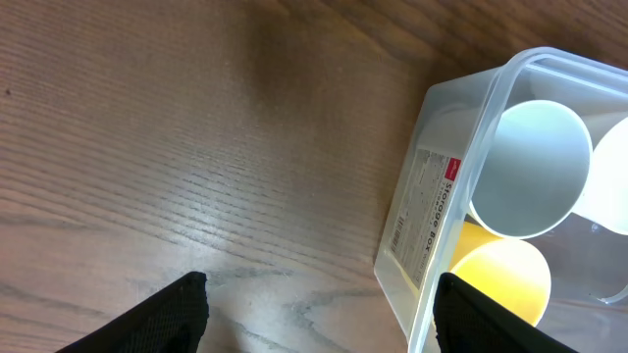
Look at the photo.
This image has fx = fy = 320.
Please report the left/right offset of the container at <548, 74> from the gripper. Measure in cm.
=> 11.7 right
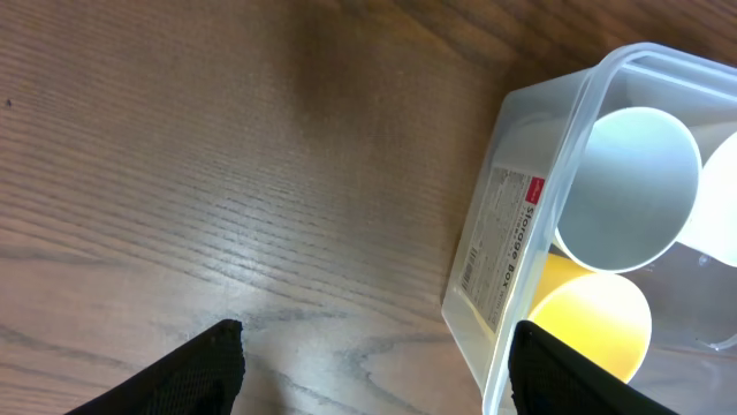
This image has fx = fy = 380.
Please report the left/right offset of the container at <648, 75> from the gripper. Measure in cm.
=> 11.7 right
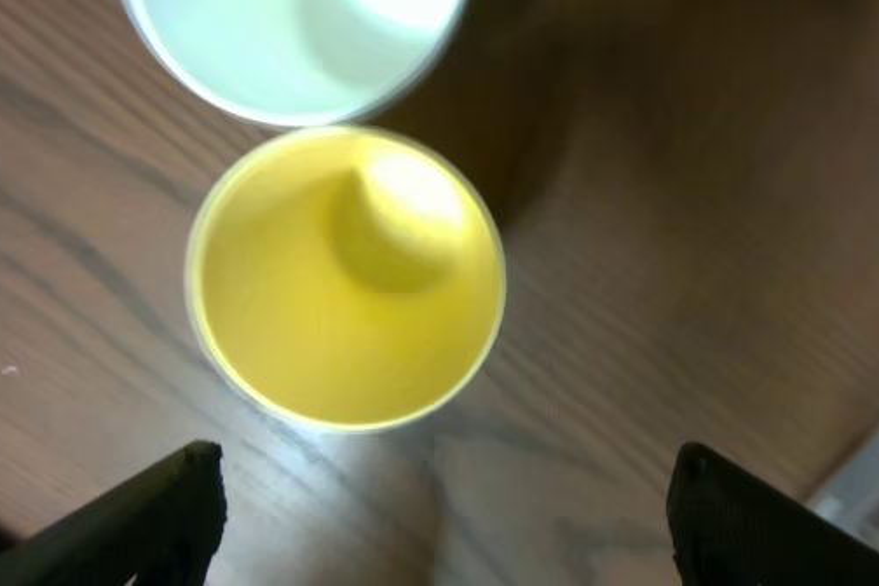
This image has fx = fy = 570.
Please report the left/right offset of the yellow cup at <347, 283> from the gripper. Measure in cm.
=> 3.3 left
